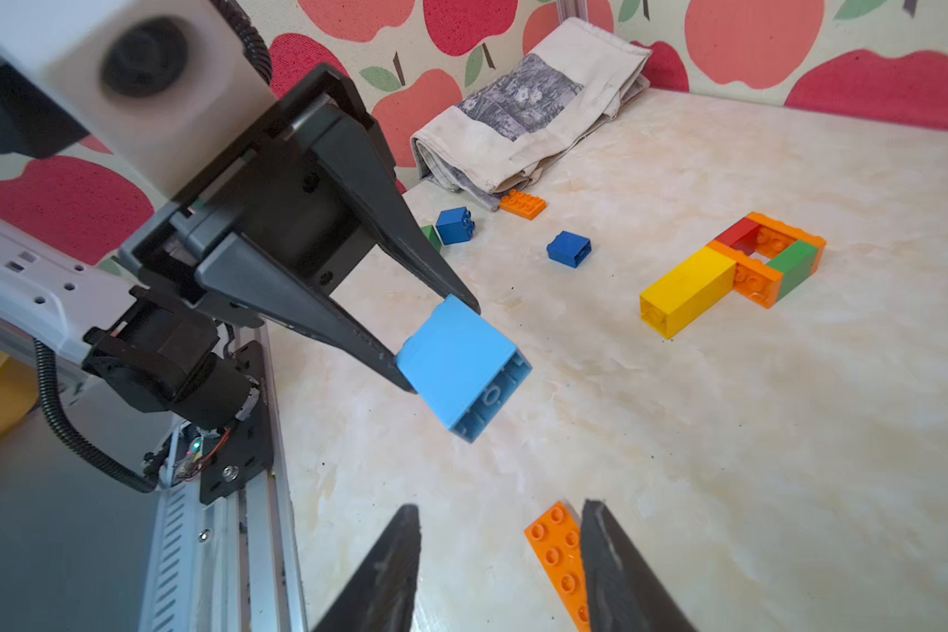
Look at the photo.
The planar move that aligns the end effector with the orange flat plate located at x=557, y=564 is 3.7 cm to the right and 15.0 cm down.
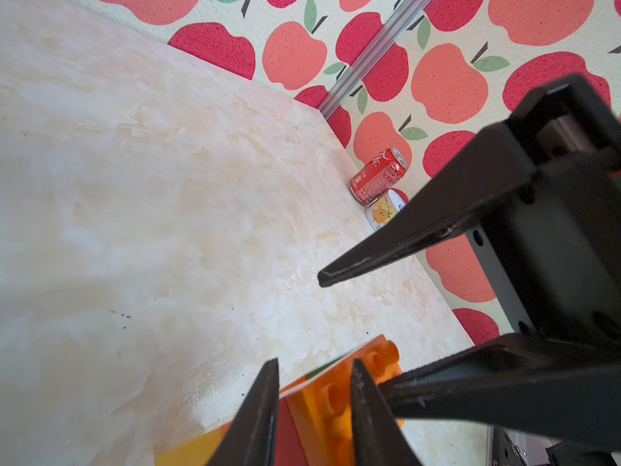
The planar move that aligns the end effector with the lego located at x=328, y=405 is 0.4 cm to the right and 0.2 cm down.
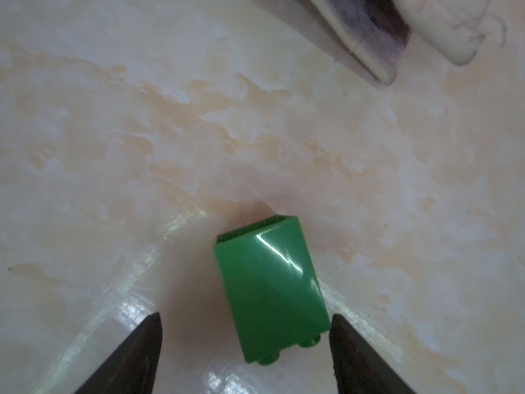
The planar move that aligns the end effector with the green brick located at x=268, y=287 is 0.8 cm to the right and 2.1 cm up.
